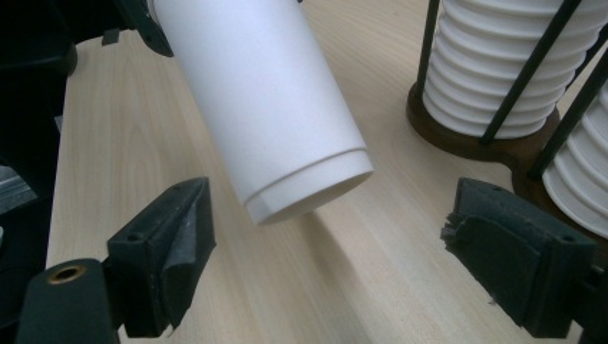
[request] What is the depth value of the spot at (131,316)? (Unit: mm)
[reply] Its depth is about 63mm.
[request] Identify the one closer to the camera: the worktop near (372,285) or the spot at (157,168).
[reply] The worktop near (372,285) is the nearer one.
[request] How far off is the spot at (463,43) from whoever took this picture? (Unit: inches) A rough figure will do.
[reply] 7in, roughly.
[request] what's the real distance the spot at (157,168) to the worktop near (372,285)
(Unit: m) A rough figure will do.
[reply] Around 0.18m.
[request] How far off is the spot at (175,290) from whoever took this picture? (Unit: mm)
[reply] Roughly 67mm from the viewpoint.
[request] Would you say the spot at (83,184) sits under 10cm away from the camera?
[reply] nope
